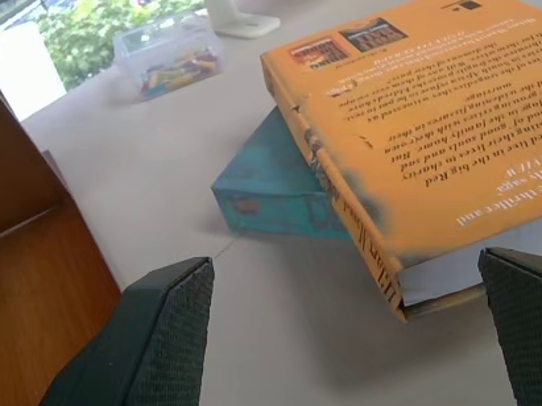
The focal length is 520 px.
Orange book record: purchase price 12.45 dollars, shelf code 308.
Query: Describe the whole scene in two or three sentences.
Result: A thick orange book with printed text lies tilted on top of a teal, book-like block on a pale tabletop. Behind them are a clear plastic container with colourful items inside and the base of a white object, with green foliage at the top left. Dark gripper fingers show at the bottom, and a brown wooden surface is on the left.
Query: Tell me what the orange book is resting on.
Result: The orange book is resting on a teal, box-shaped object that looks like another book.
Query: Depth of the book @ (497,137) from the viewer? Give it in mm. Spell it out.
Result: One hundred ninety-four millimetres.
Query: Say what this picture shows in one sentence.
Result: A thick orange book leans on a teal book-like object on a pale table, with two dark gripper fingers in the foreground.
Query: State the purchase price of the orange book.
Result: The purchase price of the orange book is 12.45 dollars.
